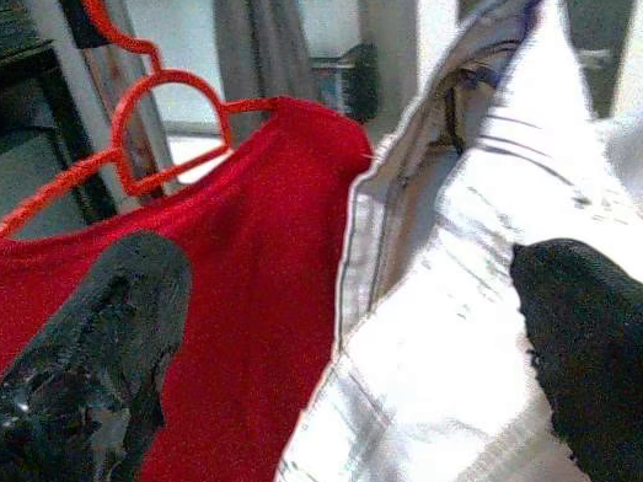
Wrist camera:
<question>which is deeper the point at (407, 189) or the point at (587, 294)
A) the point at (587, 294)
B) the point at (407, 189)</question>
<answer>B) the point at (407, 189)</answer>
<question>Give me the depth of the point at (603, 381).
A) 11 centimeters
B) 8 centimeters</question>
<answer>B) 8 centimeters</answer>
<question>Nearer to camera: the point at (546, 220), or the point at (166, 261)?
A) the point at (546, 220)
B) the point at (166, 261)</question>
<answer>B) the point at (166, 261)</answer>
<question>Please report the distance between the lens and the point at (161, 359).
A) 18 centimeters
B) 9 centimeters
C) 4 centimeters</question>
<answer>B) 9 centimeters</answer>
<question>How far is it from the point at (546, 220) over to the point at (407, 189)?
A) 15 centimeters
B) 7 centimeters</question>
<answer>A) 15 centimeters</answer>
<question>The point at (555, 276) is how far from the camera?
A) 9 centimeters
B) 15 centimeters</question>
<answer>A) 9 centimeters</answer>
